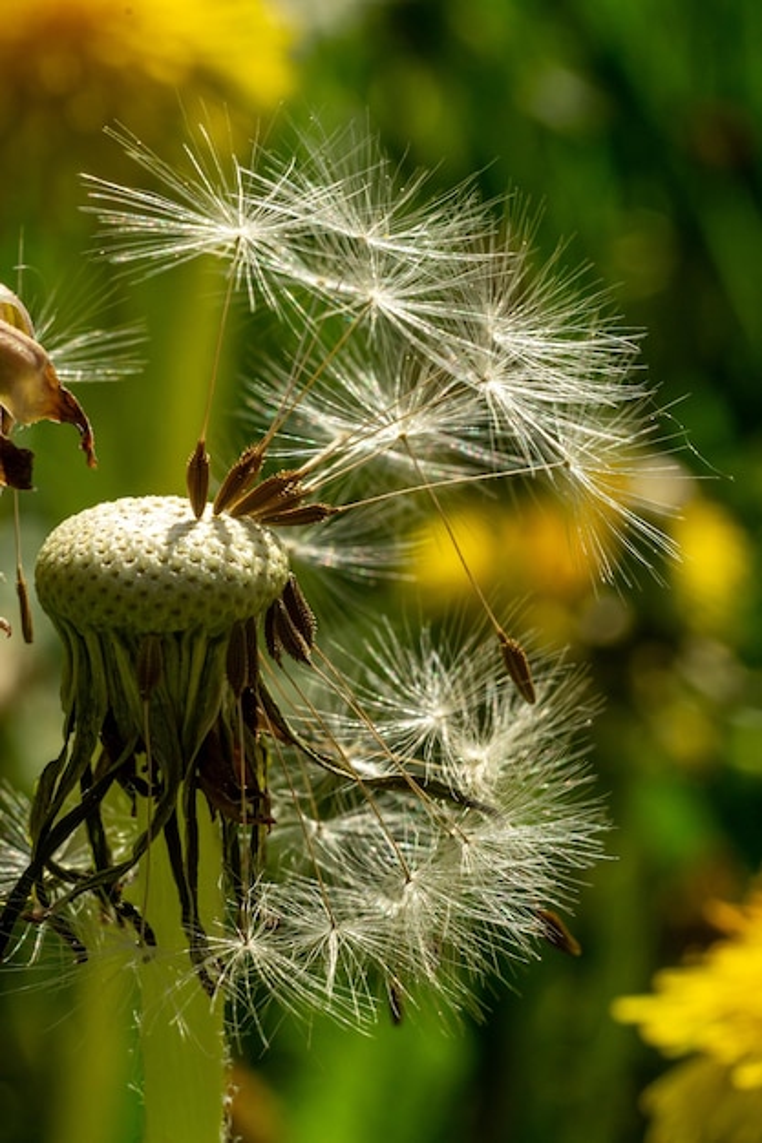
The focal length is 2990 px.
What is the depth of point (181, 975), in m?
0.145
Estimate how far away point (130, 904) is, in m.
0.148
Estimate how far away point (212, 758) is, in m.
0.146
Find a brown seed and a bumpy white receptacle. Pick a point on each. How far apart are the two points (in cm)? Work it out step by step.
Brown seed: pixel (198, 479), depth ≈ 14.5 cm
Bumpy white receptacle: pixel (158, 568), depth ≈ 14.1 cm
Offset across the image ≈ 0.5 cm
Depth offset = 14.5 - 14.1 = 0.4 cm
Straight-line distance = sqrt(offset across the image^2 + depth offset^2) = sqrt(0.5^2 + 0.4^2) = 0.6 cm
